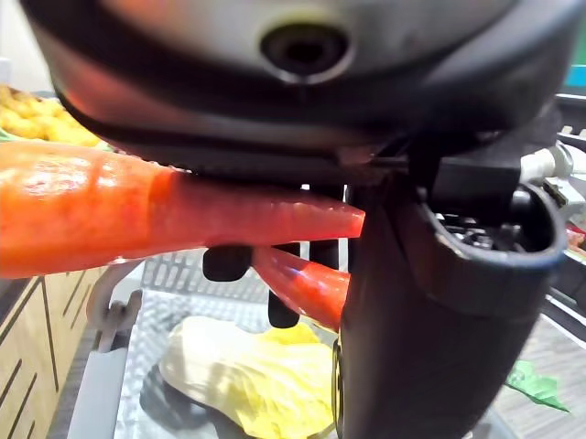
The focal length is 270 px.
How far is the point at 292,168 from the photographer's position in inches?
2.42

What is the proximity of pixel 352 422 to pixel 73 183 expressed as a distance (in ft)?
0.307

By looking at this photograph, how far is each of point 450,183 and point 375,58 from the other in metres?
0.024

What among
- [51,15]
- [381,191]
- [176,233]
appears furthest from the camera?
[176,233]

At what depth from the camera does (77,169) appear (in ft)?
0.235

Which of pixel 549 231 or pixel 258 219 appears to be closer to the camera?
pixel 549 231

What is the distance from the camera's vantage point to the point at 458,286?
0.130 feet

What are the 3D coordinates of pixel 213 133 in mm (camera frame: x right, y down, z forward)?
(-17, -19, 51)

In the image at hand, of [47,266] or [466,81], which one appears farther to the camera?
[47,266]

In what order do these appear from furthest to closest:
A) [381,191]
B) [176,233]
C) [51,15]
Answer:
[176,233] → [381,191] → [51,15]

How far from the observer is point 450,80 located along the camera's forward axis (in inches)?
1.61

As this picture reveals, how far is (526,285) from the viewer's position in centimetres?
3.8

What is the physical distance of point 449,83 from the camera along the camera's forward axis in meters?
0.041

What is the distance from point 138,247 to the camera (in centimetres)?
7.5

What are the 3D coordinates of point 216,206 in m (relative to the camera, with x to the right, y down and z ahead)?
(-0.026, -0.008, 0.080)

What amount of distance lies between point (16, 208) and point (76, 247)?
0.015m

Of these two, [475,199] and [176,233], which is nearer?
[475,199]

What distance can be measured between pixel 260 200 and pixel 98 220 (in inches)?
1.66

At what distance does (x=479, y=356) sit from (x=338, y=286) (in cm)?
5.1

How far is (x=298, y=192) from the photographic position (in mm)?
90

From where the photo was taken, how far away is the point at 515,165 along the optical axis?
0.046 m

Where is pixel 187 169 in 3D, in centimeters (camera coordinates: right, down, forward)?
(-3.3, -1.8, 7.7)
